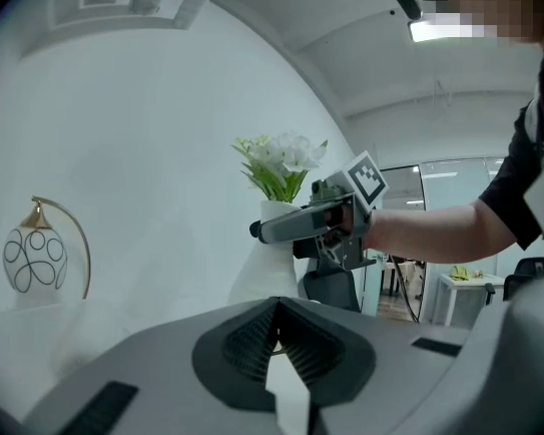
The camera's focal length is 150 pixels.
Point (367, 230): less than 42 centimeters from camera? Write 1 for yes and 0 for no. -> 1
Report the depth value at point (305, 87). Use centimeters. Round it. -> Estimated at 106 centimeters.
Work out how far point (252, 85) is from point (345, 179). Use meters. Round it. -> Somewhere around 0.79 meters.
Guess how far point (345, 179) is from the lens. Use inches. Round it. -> It's about 7 inches away.
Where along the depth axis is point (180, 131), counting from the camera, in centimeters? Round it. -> About 40 centimeters.
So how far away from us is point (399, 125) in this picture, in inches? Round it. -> I'd say 74 inches.
